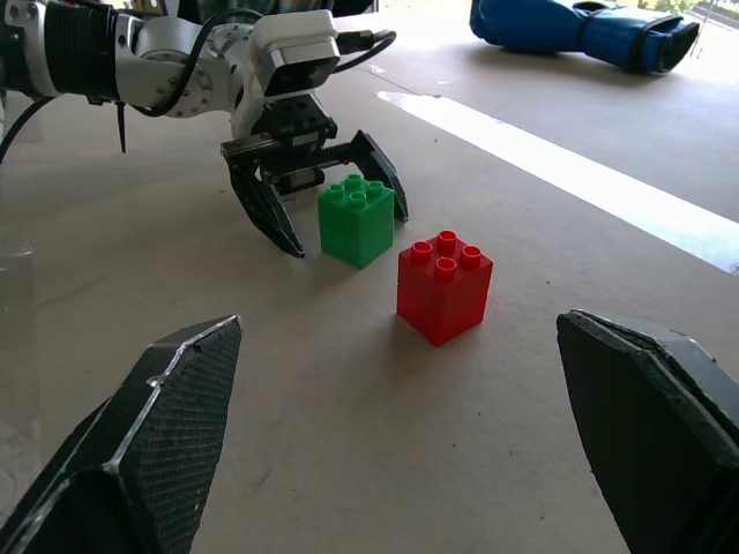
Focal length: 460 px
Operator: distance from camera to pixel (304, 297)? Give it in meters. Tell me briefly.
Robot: Pixel (304, 297) appears at a camera distance of 0.238 meters.
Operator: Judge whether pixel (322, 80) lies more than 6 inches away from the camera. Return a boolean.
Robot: True
